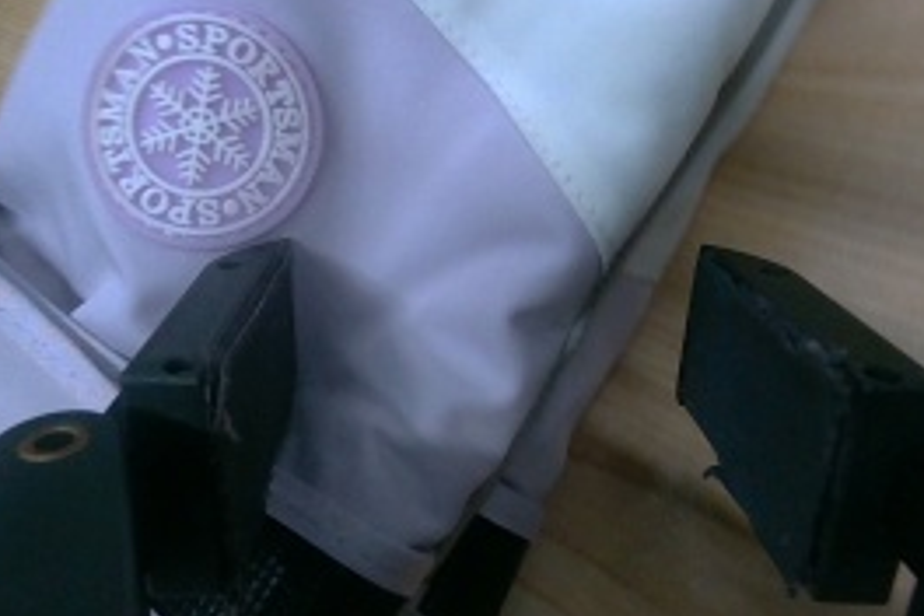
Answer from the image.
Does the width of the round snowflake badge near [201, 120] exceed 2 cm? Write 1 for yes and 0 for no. 1
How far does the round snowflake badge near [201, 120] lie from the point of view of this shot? The depth is 10.1 cm.
